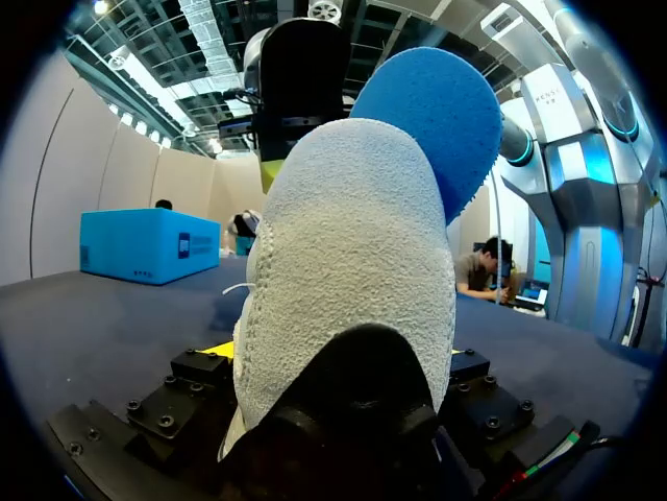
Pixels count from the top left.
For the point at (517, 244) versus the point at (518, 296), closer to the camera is the point at (518, 296).
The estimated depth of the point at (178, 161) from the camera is 195 centimeters.
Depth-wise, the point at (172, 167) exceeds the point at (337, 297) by 186 centimeters.
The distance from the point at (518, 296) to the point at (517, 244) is 128 centimeters.
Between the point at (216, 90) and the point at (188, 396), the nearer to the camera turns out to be the point at (188, 396).
